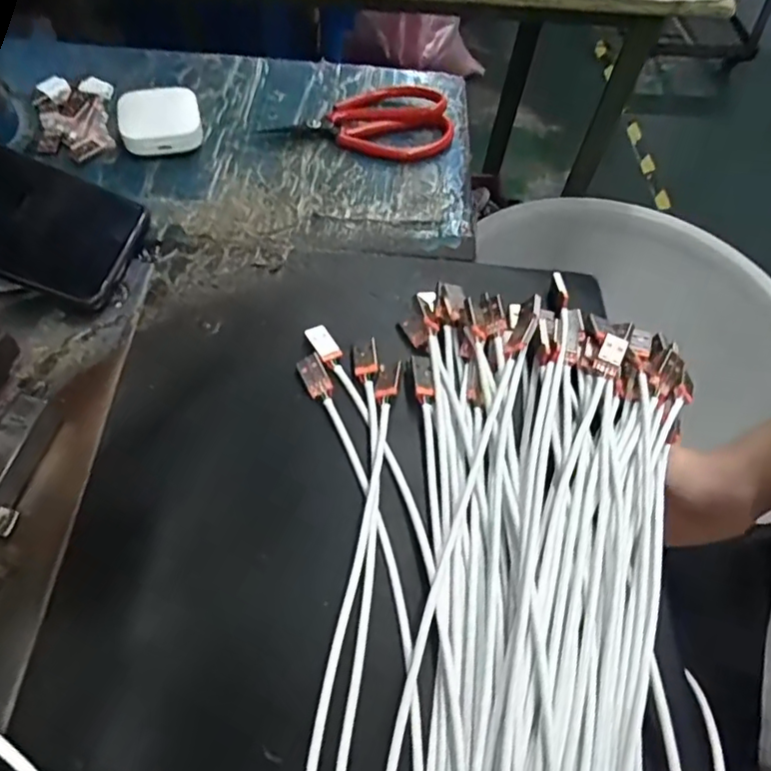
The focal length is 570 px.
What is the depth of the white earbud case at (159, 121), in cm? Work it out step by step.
Opposite edges: (117, 121), (201, 121)
Actual size: about 5.3 cm
Apparent size = 201 - 117 = 84 px
Depth = focal length * actual size / apparent size = 570 * 5.3 / 84 = 36.0 cm
